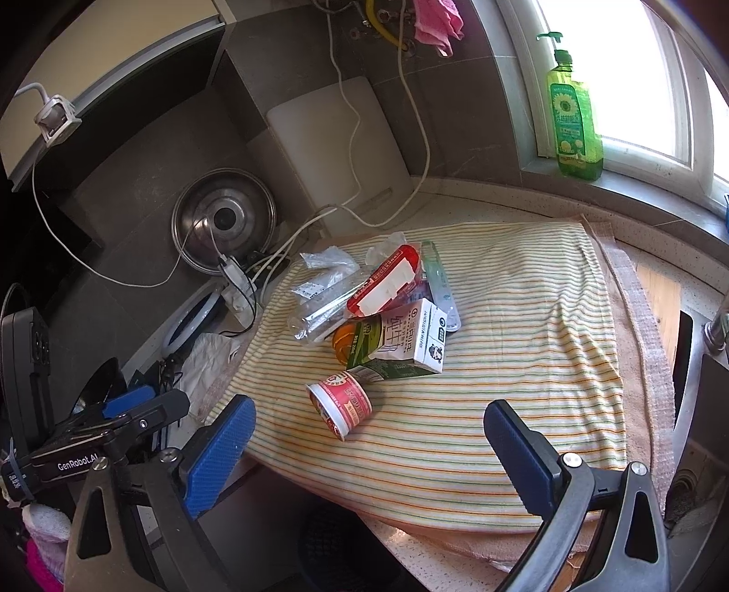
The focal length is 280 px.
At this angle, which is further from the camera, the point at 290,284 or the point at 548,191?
the point at 290,284

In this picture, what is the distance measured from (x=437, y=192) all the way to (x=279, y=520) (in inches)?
34.21

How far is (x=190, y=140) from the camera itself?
0.530 meters

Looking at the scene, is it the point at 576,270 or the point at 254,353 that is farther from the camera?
the point at 254,353

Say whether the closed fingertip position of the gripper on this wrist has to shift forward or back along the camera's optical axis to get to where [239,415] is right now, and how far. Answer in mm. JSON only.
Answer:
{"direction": "back", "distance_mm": 29}

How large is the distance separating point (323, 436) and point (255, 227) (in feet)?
2.023

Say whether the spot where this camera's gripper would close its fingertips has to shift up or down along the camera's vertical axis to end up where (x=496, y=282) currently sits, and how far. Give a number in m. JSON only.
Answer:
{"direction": "up", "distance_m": 0.081}

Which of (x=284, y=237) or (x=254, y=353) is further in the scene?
(x=284, y=237)

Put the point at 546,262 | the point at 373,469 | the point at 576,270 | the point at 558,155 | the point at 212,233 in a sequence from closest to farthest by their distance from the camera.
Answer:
the point at 373,469 → the point at 576,270 → the point at 546,262 → the point at 558,155 → the point at 212,233

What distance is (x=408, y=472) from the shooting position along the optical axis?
0.735 feet

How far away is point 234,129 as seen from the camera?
59.0 centimetres

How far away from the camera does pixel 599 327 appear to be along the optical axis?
230mm

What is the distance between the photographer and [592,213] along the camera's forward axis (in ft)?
1.141

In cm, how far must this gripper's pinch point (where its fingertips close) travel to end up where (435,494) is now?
15.0

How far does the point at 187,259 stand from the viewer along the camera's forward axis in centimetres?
63.4

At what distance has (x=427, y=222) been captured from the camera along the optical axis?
0.574 m

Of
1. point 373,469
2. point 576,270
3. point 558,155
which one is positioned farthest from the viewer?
point 558,155

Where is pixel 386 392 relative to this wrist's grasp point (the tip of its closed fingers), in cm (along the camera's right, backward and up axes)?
(2.1, -17.8, -5.2)

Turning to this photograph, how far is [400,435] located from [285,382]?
192 millimetres

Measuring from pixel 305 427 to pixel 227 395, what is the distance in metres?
0.159

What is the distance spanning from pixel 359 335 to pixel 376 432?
0.369 ft

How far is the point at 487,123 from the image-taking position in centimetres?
41.2

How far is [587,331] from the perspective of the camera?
23.3 centimetres

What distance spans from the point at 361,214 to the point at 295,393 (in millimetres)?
465

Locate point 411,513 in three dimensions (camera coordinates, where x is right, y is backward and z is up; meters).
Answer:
(0.039, -0.199, -0.175)

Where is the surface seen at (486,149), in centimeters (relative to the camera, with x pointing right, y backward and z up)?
(24.4, -46.2, 33.7)

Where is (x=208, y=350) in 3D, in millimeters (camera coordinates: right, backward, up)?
(-343, -535, -78)
